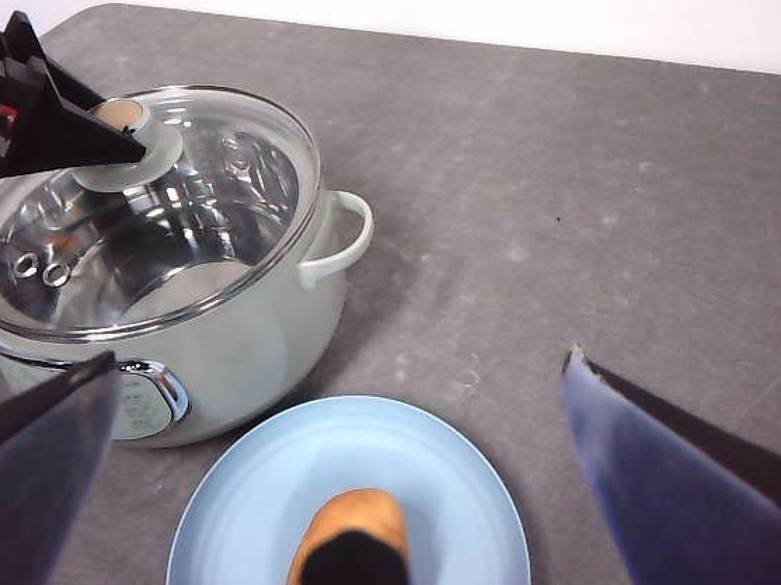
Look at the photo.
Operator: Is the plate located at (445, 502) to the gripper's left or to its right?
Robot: Looks like right.
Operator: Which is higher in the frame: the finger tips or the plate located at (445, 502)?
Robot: The finger tips are higher in the frame.
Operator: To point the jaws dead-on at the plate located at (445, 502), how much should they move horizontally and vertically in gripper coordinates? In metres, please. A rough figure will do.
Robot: Go 0.06m to the right and 0.21m down.
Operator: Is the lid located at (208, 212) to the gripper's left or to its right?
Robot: Looks like left.
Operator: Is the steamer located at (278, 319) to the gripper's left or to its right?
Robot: Looks like left.
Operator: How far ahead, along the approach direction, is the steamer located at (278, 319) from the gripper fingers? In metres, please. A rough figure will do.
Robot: Approx. 0.23m.
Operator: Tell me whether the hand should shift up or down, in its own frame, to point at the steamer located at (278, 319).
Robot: The gripper should go down.
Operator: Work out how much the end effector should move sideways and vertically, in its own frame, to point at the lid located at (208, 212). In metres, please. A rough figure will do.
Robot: You'd move 0.11m to the left and 0.09m down.
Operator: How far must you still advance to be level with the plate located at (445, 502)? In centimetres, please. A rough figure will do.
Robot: Around 19cm to go.
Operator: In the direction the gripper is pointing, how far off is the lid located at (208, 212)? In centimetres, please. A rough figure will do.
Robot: Close to 37cm.
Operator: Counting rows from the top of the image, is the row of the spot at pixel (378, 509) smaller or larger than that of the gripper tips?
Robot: The row number is larger for the spot at pixel (378, 509).
